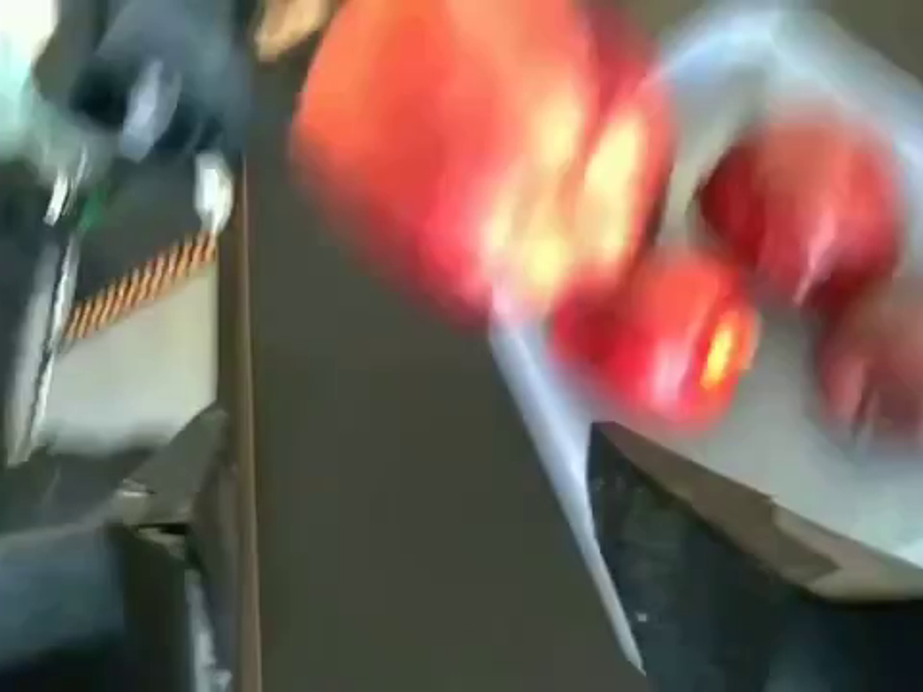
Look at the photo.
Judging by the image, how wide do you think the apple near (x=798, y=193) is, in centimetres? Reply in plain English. Just about 8.8 cm.
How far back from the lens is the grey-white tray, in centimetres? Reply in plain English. I'd say 36.1 cm.
